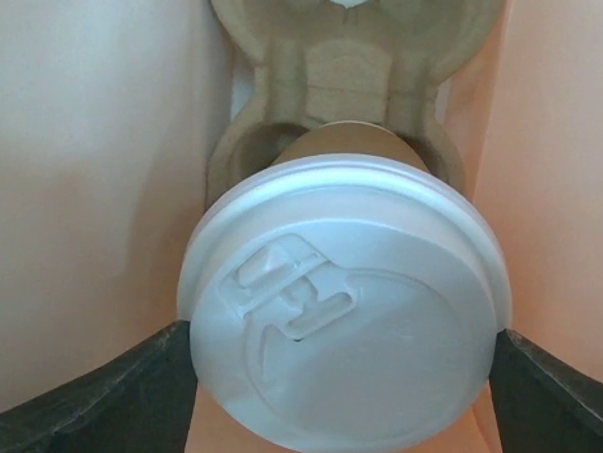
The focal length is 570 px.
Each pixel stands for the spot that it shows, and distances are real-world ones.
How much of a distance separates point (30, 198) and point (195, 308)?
0.05 m

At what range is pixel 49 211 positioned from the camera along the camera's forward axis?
0.476 ft

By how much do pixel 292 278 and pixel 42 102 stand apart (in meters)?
0.07

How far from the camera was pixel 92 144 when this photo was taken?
159 mm

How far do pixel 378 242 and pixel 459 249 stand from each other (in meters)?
0.02

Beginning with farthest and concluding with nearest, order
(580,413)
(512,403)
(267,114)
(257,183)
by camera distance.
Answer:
(267,114), (257,183), (512,403), (580,413)

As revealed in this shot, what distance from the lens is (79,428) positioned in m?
0.08

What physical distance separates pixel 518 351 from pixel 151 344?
7.7cm

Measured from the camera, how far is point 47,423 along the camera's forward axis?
0.08 m

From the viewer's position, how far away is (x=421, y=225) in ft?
0.42

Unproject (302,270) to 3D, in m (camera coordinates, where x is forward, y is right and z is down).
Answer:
(0.132, 0.001, 0.010)

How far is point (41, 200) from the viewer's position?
14.3 centimetres

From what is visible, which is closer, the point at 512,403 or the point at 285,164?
the point at 512,403

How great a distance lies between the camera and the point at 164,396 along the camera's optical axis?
4.57 inches

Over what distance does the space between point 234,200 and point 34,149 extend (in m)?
0.05

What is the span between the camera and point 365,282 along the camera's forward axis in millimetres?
133

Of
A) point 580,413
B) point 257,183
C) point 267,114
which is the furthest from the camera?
point 267,114

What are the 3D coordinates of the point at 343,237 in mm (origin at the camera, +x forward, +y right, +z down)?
(128, 10, 3)

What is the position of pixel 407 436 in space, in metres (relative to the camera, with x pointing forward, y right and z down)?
(0.151, 0.029, 0.058)

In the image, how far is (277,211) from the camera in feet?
0.43

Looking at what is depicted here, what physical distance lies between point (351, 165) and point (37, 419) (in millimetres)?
82

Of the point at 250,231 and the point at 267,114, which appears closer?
the point at 250,231

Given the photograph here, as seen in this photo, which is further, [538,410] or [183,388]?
[183,388]
